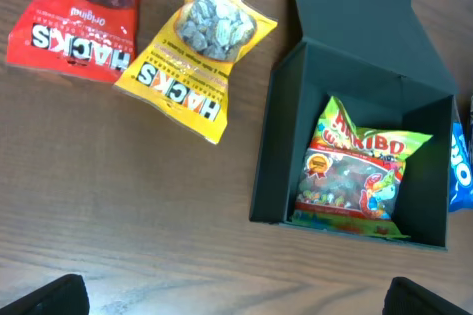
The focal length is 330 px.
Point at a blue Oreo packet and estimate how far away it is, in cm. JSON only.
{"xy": [463, 198], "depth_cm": 42.2}
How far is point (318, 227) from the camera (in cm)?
31.3
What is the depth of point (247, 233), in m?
0.36
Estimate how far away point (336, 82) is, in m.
0.38
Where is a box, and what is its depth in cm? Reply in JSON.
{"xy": [363, 59], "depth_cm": 33.3}
